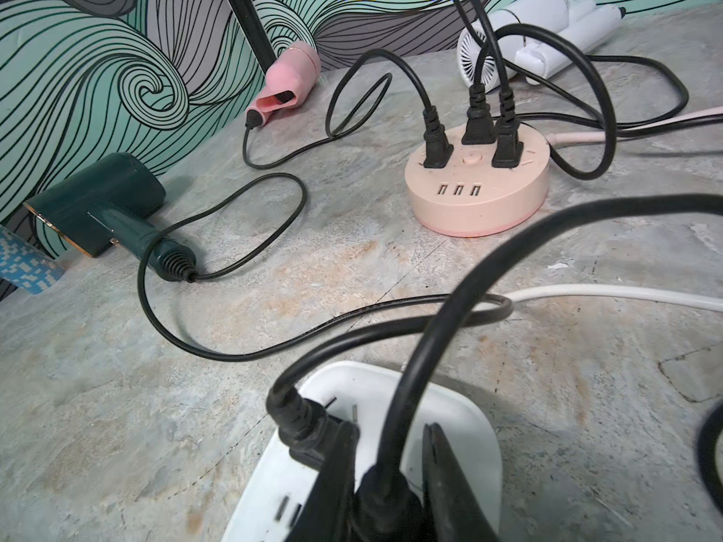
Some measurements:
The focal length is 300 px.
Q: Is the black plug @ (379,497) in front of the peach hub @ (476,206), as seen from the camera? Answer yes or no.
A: Yes.
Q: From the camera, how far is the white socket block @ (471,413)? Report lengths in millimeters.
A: Around 119 mm.
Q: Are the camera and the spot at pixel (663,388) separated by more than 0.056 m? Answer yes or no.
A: Yes.
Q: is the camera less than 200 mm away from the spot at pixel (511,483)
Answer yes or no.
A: Yes.
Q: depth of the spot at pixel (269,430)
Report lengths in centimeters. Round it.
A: Around 18 cm.
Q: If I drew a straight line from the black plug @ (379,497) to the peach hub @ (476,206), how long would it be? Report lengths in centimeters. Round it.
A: Around 17 cm.
